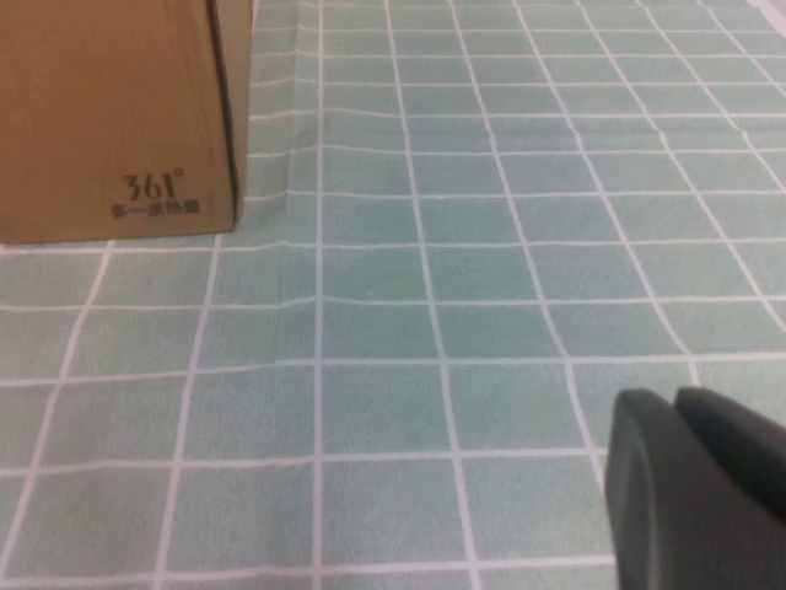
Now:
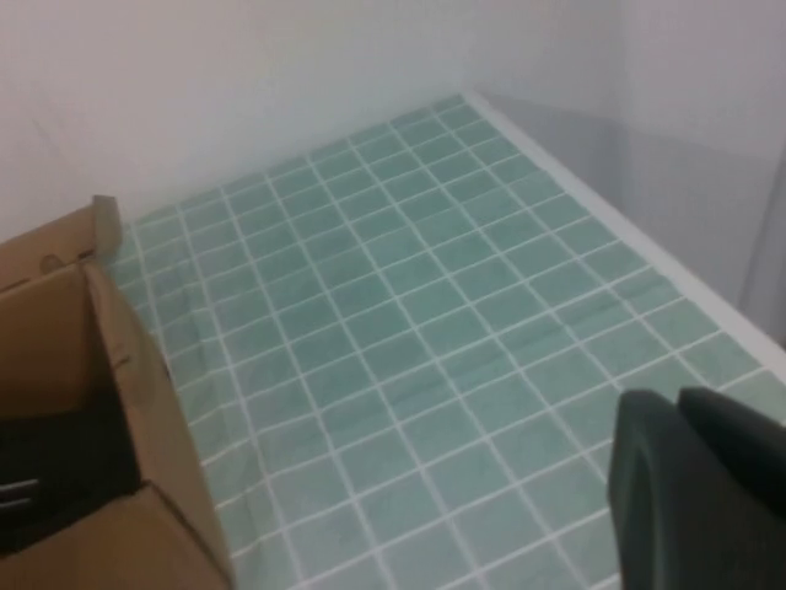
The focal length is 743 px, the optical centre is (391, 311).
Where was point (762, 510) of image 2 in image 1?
on the gripper
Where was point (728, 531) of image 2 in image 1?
on the gripper
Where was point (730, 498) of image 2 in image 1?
on the gripper
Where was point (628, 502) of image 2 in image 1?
on the gripper
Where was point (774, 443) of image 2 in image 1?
on the gripper
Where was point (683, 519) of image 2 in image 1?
on the gripper
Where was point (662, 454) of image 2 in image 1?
on the gripper
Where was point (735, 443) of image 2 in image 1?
on the gripper
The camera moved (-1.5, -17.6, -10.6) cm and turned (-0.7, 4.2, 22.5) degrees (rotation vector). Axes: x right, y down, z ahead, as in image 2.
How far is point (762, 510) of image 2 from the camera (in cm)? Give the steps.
Same point in image 1: it moves with the camera, so can't triangulate
Depth by eye ≈ 4.7 cm
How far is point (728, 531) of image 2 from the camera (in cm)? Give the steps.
Same point in image 1: it moves with the camera, so can't triangulate
Depth by eye ≈ 4.7 cm
